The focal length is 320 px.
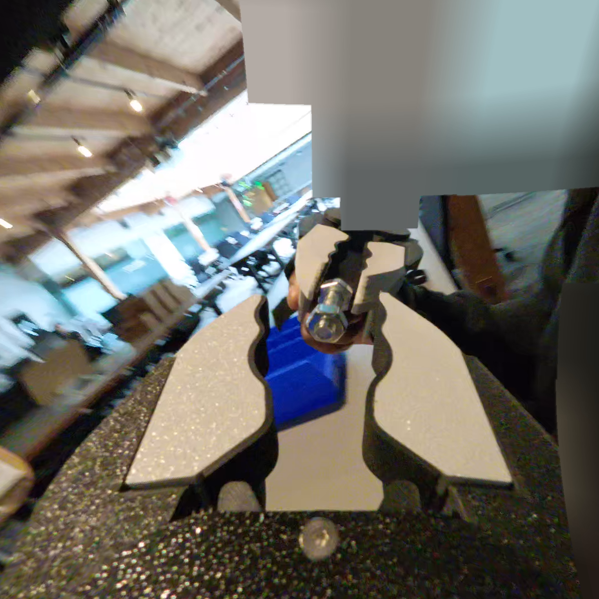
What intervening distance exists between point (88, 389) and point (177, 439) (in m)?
2.105

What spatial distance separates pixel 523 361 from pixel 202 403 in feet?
1.147

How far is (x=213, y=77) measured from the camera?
5330 mm

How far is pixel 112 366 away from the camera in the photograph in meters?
2.131

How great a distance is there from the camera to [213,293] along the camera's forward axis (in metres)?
3.254

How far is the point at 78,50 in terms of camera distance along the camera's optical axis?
10.450ft

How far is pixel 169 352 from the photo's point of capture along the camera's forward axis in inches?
116.01

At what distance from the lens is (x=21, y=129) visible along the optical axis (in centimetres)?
408.2

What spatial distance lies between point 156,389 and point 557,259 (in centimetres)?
35.5

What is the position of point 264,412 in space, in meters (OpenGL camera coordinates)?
(-0.008, -0.028, -0.074)

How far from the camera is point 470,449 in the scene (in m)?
0.063

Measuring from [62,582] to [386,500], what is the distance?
53mm

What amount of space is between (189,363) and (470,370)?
80 millimetres

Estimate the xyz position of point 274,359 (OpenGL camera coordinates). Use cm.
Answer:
(-5.6, -14.7, -72.0)

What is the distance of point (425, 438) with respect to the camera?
66 millimetres

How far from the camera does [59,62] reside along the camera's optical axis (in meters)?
3.269

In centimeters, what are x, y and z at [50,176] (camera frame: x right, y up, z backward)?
(-382.2, 182.5, -538.7)

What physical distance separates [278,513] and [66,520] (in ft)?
0.122
